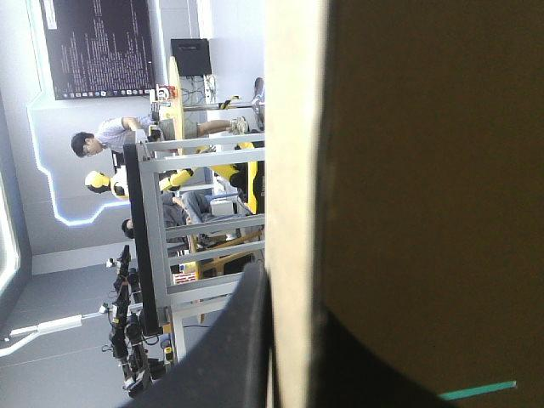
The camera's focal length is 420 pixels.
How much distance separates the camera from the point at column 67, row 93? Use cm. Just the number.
521.2
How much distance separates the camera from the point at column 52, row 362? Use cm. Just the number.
421.9
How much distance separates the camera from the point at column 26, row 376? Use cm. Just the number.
407.6
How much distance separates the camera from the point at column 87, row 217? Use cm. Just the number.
566.2
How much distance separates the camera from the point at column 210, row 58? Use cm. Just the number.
510.8
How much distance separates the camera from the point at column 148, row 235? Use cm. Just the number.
175.9
